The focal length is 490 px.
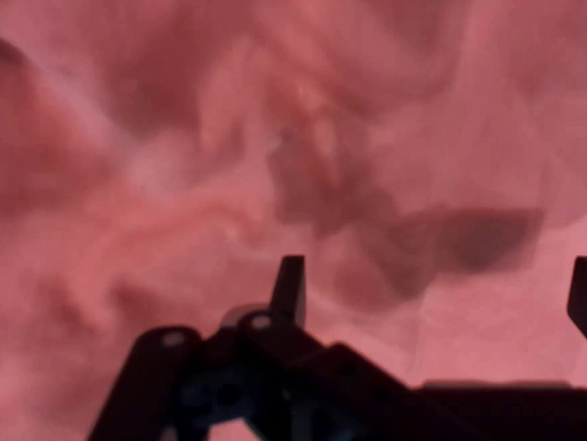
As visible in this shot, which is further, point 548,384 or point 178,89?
point 548,384

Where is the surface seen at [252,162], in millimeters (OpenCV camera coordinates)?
(-15, -21, 180)

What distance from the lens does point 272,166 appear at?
0.597 feet

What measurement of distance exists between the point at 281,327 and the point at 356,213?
0.086m

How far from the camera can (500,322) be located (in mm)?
216

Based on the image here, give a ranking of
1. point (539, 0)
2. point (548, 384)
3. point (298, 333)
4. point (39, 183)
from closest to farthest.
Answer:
1. point (298, 333)
2. point (539, 0)
3. point (39, 183)
4. point (548, 384)

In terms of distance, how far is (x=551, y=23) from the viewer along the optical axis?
0.158m

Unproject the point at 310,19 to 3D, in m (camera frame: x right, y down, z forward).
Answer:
(0.006, -0.067, 0.163)

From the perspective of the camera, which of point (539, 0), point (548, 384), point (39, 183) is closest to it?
point (539, 0)

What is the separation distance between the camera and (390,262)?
202mm

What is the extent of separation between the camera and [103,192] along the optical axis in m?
0.185

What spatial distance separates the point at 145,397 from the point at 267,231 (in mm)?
104

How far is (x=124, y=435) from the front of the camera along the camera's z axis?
0.085 meters

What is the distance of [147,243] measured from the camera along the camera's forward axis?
0.632 feet

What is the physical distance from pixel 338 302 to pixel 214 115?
91mm

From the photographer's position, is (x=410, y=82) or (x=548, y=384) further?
(x=548, y=384)

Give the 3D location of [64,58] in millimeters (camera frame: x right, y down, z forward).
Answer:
(-72, -52, 166)

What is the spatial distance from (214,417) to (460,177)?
0.124 m

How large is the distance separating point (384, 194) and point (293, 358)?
4.11 inches

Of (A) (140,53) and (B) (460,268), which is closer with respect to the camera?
(A) (140,53)

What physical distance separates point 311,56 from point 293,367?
112mm

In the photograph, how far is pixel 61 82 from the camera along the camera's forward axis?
0.169m

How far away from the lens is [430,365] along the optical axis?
226mm
